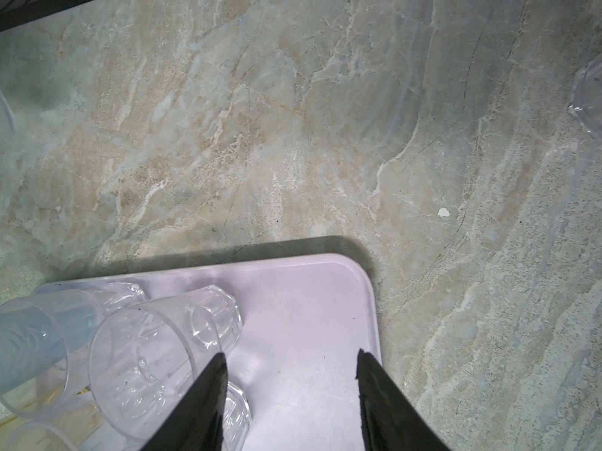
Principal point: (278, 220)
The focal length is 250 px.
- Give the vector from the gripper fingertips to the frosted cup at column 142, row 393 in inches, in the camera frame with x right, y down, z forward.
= [-4.3, 2.8, 3.8]
